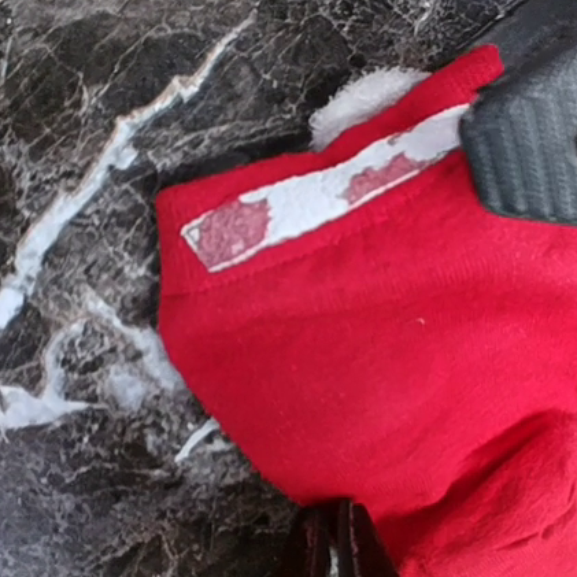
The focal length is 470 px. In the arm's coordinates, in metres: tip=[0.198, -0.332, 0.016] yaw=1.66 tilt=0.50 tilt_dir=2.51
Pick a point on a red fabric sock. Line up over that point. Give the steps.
Red fabric sock: pixel (394, 351)
Going straight down, the gripper lands at: (333, 519)
Error right in the image ~ 0.008 m
Error up in the image ~ 0.038 m
Image right, in the arm's axes = (cos(yaw), sin(yaw)) = (cos(1.66), sin(1.66)) = (-0.089, 0.996)
Image up, in the arm's axes = (-sin(yaw), cos(yaw)) = (-0.996, -0.089)
Move = error right * image right + error up * image up = 0.008 * (-0.089, 0.996) + 0.038 * (-0.996, -0.089) = (-0.039, 0.005) m
Goal = tip + move = (0.198, -0.332) + (-0.039, 0.005) = (0.159, -0.327) m
Distance to move = sqrt((-0.039)**2 + 0.005**2) = 0.039 m
Lined up before moving (within 0.02 m)? 0.039 >= 0.02, so no
